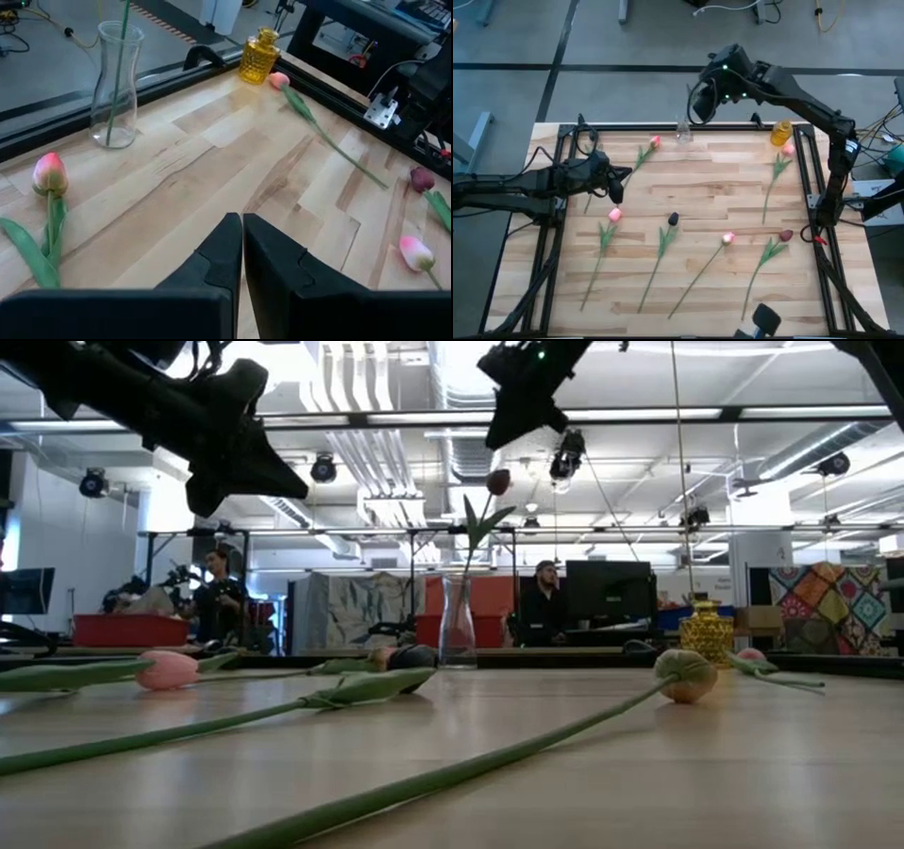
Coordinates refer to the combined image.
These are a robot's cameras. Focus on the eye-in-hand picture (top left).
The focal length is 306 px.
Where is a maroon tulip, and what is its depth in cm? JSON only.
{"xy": [421, 179], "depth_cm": 52.0}
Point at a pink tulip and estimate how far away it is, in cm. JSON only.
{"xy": [50, 173], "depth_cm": 29.8}
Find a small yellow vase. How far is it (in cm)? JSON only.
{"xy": [259, 57], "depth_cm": 60.3}
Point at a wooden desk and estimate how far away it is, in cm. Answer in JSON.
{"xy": [222, 161], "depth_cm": 43.3}
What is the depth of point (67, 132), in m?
0.379
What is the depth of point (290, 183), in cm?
44.5
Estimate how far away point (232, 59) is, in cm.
64.8
